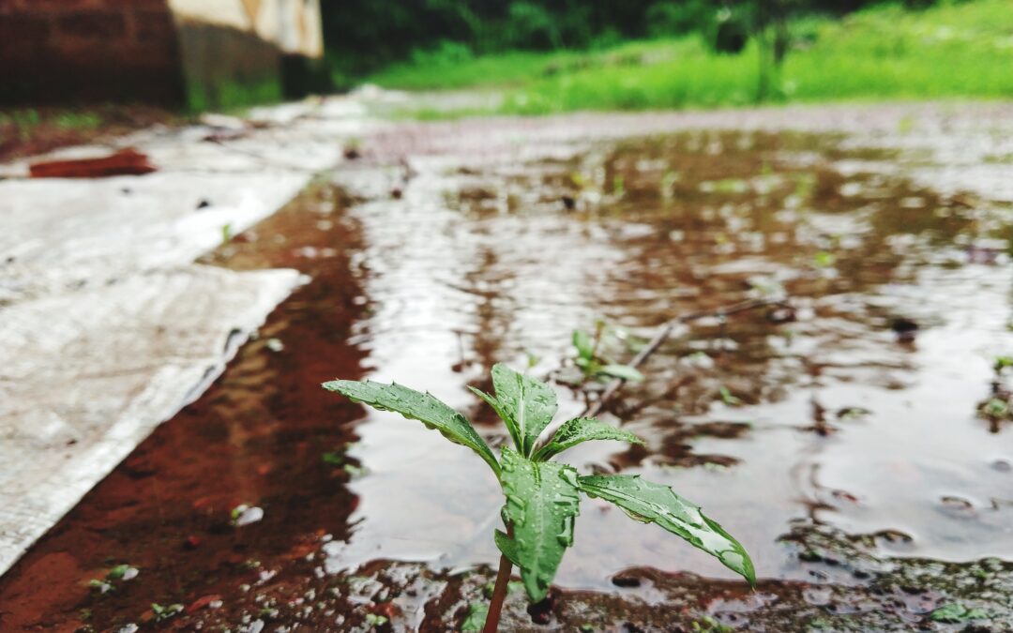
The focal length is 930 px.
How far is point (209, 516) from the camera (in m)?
0.27
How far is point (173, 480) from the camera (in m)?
0.29
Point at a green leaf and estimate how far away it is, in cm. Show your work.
Pixel: (671, 516)
Edges: (582, 477), (751, 562)
Apparent span = sqrt((751 - 582)^2 + (562 - 477)^2) = 189 px
Actual span: about 4.1 cm
Depth = focal length * actual span / apparent span = 930 * 4.1 / 189 = 20.2 cm
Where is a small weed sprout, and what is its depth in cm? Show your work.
Pixel: (548, 478)
Edges: (332, 381), (755, 581)
Apparent span = sqrt((755 - 332)^2 + (581 - 381)^2) = 468 px
Actual span: about 10.3 cm
Depth = focal length * actual span / apparent span = 930 * 10.3 / 468 = 20.5 cm
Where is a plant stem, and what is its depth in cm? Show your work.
Pixel: (498, 595)
Edges: (490, 632), (507, 558)
Apparent span = sqrt((507 - 490)^2 + (632 - 558)^2) = 76 px
Actual span: about 1.7 cm
Depth = focal length * actual span / apparent span = 930 * 1.7 / 76 = 20.8 cm
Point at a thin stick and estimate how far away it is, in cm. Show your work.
Pixel: (667, 333)
Edges: (583, 413), (784, 299)
Apparent span = sqrt((784 - 583)^2 + (413 - 299)^2) = 231 px
Actual span: about 9.6 cm
Depth = focal length * actual span / apparent span = 930 * 9.6 / 231 = 38.6 cm
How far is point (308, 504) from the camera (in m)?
0.28
